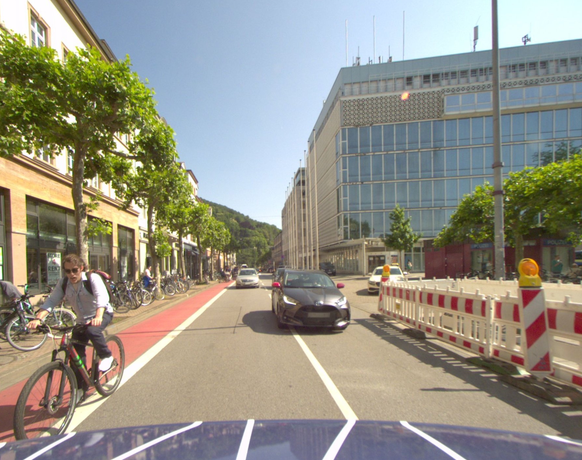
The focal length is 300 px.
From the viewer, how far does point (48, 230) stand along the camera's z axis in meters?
21.6

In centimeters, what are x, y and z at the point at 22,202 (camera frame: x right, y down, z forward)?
(-1061, -112, 1064)

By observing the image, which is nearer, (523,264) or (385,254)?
(523,264)

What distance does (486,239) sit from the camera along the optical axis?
19.9m

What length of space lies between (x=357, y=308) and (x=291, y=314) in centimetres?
567

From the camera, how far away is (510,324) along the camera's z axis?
464cm

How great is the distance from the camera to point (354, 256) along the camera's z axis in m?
44.3

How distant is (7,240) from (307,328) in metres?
11.5

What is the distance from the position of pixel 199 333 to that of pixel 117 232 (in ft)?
49.4

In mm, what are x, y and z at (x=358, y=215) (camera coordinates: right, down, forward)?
(9518, -1823, 46468)

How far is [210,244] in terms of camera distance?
33.0m

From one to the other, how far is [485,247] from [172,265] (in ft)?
97.0

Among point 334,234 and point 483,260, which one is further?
point 334,234

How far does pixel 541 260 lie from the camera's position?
64.1 feet

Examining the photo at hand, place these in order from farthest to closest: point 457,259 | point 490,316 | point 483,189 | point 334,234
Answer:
1. point 334,234
2. point 457,259
3. point 483,189
4. point 490,316

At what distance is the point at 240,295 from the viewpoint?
17.0m

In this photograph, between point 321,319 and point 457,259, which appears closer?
point 321,319

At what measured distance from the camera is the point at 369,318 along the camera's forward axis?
1012 centimetres

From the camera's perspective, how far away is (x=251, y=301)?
13.6 meters

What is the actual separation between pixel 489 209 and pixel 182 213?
16284mm

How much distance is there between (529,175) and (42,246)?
22846 millimetres

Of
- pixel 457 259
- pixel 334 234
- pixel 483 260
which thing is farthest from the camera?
pixel 334 234

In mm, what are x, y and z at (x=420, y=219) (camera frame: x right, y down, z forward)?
(18034, -1174, 46197)
